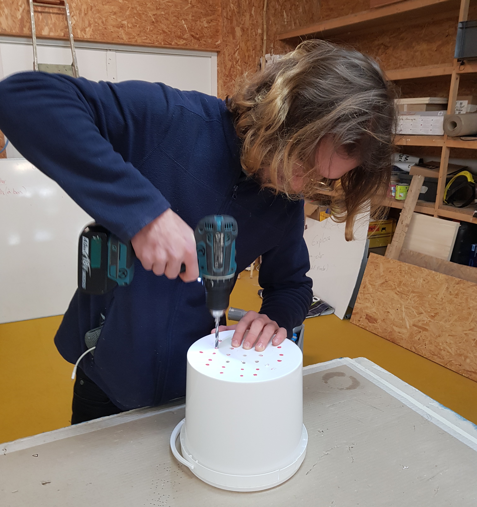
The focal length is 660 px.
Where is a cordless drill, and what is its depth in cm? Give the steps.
Location: (120, 257)
Opposite edges: (78, 260), (234, 262)
Size in the image = sqrt((234 - 78)**2 + (262 - 260)**2) = 156 px
Actual size ~ 25.0 cm
Depth = focal length * actual size / size in the image = 660 * 25.0 / 156 = 105.8 cm
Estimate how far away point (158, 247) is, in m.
1.017
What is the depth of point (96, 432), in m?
1.111
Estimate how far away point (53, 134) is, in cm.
100.0
